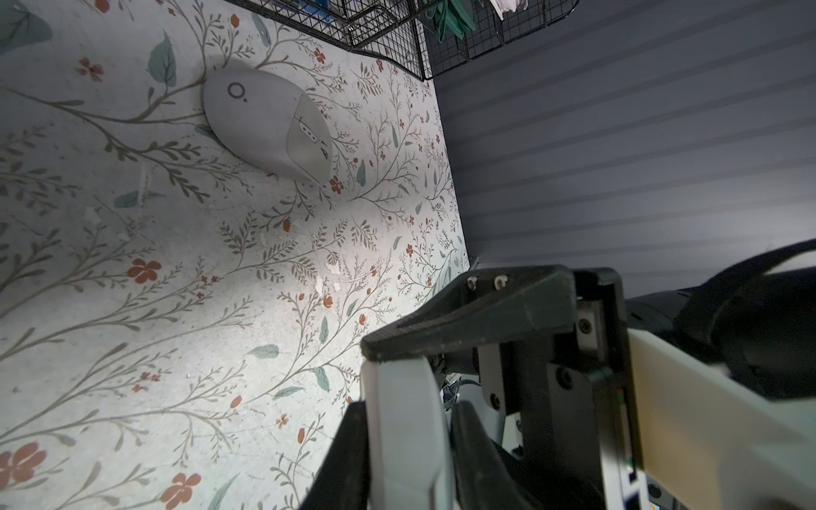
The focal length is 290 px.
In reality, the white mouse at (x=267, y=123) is 6.4 cm wide.
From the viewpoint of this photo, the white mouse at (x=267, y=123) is 20.4 cm away.
